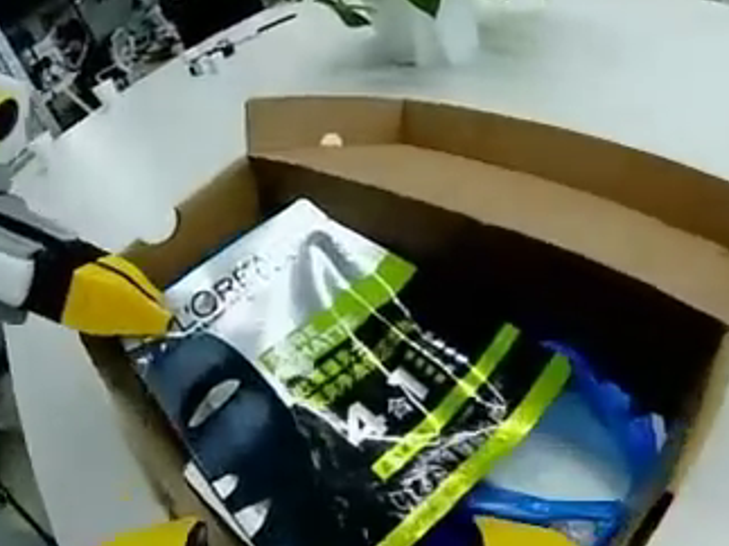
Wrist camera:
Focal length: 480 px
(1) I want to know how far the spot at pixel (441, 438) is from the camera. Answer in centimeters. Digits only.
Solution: 15.0
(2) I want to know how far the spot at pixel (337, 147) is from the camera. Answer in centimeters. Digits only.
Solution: 34.9
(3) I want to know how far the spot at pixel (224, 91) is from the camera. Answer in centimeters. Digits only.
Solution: 80.7
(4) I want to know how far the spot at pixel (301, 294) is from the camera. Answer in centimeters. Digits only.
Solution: 20.1
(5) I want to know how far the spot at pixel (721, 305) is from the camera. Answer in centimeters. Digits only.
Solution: 13.0
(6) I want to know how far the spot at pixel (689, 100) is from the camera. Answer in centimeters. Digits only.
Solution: 37.5
